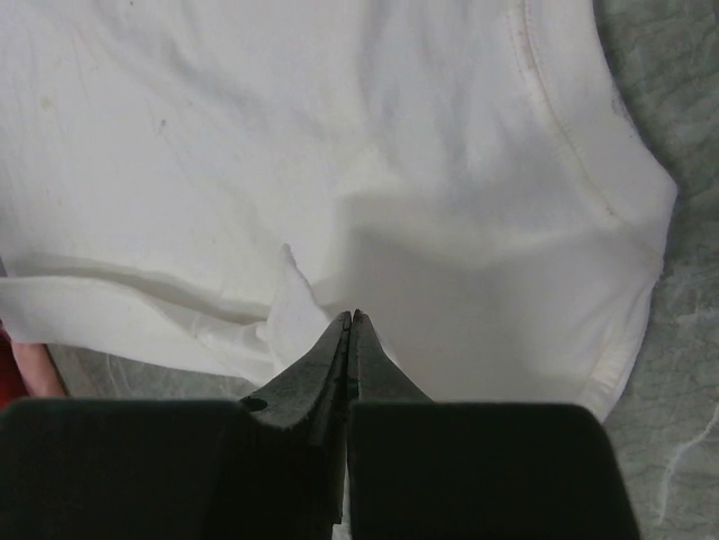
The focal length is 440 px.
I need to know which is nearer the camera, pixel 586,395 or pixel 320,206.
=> pixel 586,395
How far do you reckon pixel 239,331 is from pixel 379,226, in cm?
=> 14
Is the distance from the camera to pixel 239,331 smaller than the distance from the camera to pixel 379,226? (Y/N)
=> N.
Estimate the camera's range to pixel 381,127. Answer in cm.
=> 21
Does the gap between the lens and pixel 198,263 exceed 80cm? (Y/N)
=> N.
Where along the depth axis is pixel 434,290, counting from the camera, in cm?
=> 22
